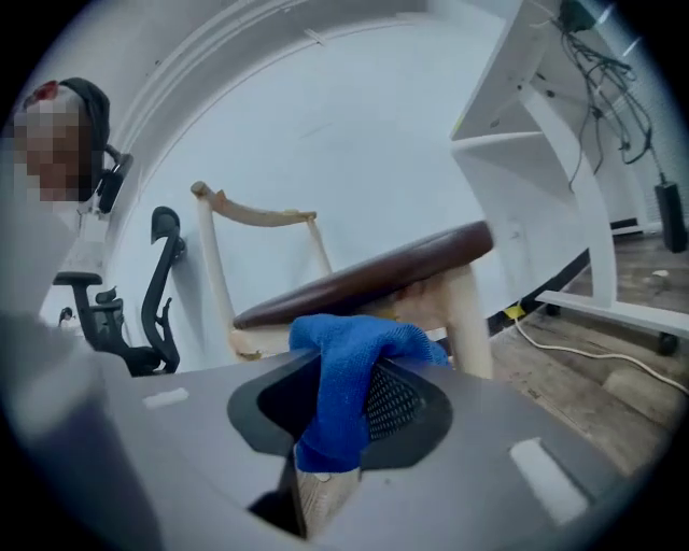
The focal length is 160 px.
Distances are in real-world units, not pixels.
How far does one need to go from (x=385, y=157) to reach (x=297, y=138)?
16.21 inches

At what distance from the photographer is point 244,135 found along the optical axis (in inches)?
26.11

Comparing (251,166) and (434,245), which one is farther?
(251,166)

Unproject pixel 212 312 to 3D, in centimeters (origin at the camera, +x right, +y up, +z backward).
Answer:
(-70.3, -22.0, -71.0)

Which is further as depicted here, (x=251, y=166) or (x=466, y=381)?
(x=251, y=166)

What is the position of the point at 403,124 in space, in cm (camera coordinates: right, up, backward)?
(23.4, 59.6, -50.5)

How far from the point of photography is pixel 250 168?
650 millimetres

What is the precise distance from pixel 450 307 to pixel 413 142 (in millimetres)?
691

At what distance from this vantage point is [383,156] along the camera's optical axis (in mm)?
530

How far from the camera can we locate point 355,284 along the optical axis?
0.334 ft

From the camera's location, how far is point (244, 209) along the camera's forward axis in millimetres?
359

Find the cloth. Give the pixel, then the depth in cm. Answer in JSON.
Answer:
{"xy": [341, 383], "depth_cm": 8.3}

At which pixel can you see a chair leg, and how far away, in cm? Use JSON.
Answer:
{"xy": [468, 324], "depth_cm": 8.8}

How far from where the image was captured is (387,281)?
0.10 metres

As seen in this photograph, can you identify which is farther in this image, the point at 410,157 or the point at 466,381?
the point at 410,157

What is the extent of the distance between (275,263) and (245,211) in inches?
11.63

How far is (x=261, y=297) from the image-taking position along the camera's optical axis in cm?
64.6

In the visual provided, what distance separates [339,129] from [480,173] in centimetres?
59.3

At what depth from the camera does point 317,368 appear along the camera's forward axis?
8.8 centimetres
